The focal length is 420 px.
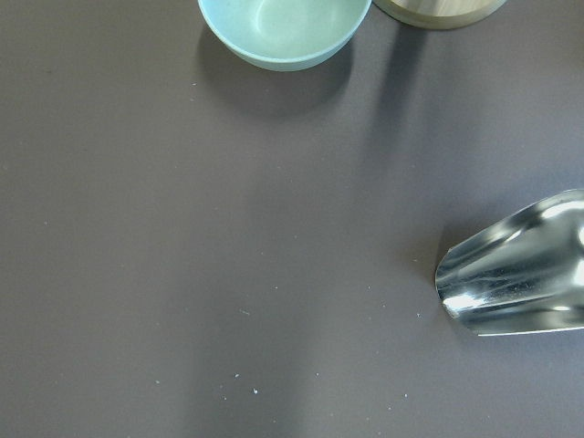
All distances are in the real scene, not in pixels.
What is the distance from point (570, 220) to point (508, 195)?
0.05 meters

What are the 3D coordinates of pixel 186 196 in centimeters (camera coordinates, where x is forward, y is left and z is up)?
(35.4, 9.0, 1.8)

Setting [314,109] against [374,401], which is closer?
[374,401]

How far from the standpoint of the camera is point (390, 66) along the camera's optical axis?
0.36 metres

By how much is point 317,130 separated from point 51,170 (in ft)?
0.76

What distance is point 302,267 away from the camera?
1.125 feet

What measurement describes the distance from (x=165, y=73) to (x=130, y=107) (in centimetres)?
4.3

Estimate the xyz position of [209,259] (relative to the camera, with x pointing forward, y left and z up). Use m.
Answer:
(0.347, 0.069, -0.035)

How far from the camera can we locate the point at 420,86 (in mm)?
354

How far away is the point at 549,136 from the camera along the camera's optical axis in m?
0.34

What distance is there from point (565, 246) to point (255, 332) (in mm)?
241

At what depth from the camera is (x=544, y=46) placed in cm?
35.2

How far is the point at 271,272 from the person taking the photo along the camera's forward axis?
344mm

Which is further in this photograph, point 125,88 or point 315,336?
point 125,88

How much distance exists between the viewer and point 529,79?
34.9 centimetres

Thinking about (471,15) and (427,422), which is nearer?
(427,422)

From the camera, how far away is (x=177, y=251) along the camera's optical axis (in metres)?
0.35

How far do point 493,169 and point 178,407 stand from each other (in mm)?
318

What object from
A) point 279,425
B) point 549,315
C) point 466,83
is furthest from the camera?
point 466,83

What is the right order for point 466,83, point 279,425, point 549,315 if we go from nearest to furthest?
point 549,315 < point 279,425 < point 466,83

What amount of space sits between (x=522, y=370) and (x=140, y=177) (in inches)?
13.52

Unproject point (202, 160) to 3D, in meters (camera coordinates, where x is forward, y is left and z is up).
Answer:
(0.357, 0.077, 0.049)

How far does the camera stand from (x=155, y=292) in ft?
1.14
